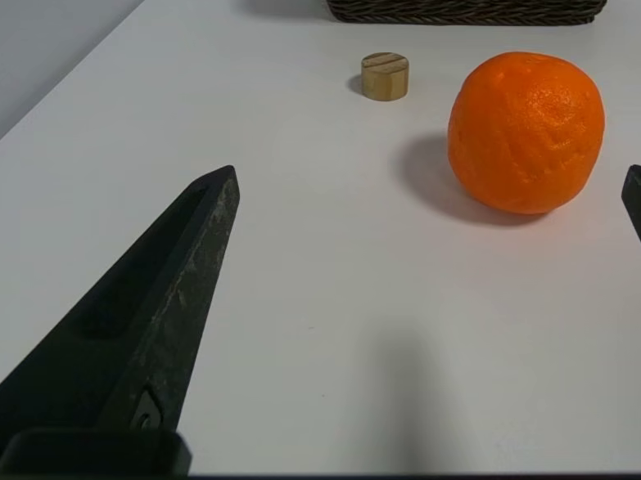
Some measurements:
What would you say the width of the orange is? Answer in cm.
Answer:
The breadth of the orange is about 7 cm.
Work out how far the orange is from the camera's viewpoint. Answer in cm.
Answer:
In this image, the depth of the orange is roughly 23 cm.
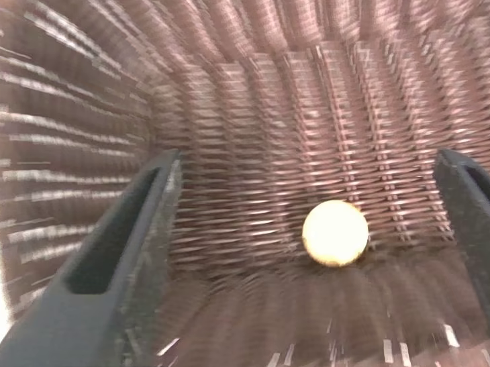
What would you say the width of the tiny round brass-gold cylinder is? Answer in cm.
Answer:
The breadth of the tiny round brass-gold cylinder is about 4 cm.
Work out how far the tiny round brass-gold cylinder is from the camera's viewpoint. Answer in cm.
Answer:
In this image, the depth of the tiny round brass-gold cylinder is roughly 25 cm.
